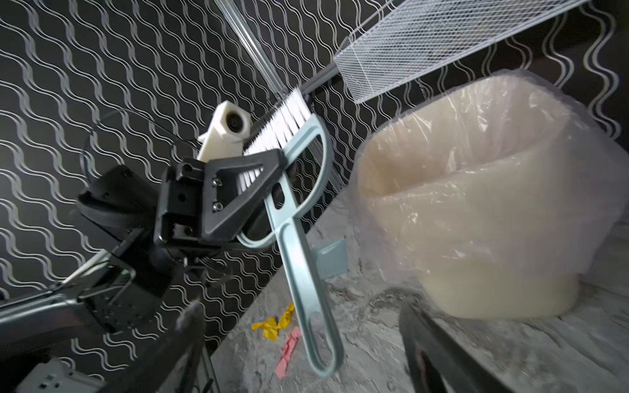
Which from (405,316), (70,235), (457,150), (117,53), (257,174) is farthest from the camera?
(117,53)

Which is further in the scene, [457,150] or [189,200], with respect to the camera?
[457,150]

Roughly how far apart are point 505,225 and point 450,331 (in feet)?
0.796

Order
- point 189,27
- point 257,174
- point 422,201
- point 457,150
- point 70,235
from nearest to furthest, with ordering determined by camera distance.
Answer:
1. point 257,174
2. point 422,201
3. point 457,150
4. point 70,235
5. point 189,27

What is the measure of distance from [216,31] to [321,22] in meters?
0.360

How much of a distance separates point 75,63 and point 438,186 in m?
0.799

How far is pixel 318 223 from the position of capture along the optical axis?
826 millimetres

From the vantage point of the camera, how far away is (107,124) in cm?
56.3

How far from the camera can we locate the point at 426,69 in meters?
0.363

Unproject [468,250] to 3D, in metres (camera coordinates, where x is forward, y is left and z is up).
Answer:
(0.210, -0.159, -0.053)

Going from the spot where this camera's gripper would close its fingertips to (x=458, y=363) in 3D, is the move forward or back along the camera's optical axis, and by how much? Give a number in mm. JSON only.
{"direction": "back", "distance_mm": 31}

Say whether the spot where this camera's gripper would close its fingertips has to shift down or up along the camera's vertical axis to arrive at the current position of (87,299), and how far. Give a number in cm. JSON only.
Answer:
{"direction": "down", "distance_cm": 5.9}

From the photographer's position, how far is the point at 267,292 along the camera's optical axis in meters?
0.703

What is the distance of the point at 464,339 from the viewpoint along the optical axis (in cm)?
33.2

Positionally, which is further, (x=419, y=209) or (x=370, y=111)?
(x=370, y=111)

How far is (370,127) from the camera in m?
0.701

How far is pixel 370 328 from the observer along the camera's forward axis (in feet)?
1.402

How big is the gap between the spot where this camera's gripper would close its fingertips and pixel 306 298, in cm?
2.4

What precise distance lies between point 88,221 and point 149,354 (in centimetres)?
21.7

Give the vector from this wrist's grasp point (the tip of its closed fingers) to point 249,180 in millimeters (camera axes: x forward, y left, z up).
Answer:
(88, 43, 59)

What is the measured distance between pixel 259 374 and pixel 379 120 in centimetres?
69.4

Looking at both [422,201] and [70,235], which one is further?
[70,235]

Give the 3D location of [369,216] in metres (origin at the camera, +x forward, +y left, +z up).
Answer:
(0.278, -0.084, -0.030)

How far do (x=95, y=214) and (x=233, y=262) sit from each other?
57.6 cm

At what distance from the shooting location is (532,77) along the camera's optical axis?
0.252 metres

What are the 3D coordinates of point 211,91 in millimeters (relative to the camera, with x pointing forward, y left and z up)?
(704, 292, 300)

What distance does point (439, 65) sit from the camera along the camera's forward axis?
1.137 ft
